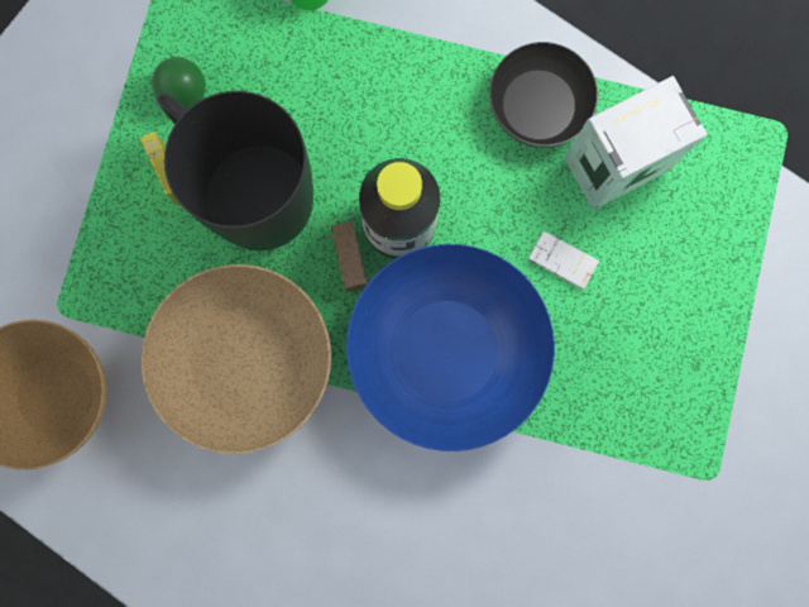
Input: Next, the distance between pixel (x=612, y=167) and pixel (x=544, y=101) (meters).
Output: 0.118 m.
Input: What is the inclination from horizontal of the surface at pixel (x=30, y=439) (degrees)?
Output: 53°.
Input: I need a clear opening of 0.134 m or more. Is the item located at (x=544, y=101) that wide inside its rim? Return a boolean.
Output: False
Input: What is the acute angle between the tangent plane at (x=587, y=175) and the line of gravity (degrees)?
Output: 0°.
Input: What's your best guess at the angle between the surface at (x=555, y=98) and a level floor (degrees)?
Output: 0°.
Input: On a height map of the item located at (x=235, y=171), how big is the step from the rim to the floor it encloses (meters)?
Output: 0.103 m.
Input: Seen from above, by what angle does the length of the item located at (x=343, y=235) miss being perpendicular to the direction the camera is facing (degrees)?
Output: 77°.
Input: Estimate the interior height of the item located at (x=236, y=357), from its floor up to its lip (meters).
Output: 0.045 m.
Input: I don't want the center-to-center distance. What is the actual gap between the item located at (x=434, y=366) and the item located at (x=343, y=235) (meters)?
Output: 0.012 m.
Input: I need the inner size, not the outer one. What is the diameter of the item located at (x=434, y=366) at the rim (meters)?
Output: 0.153 m.
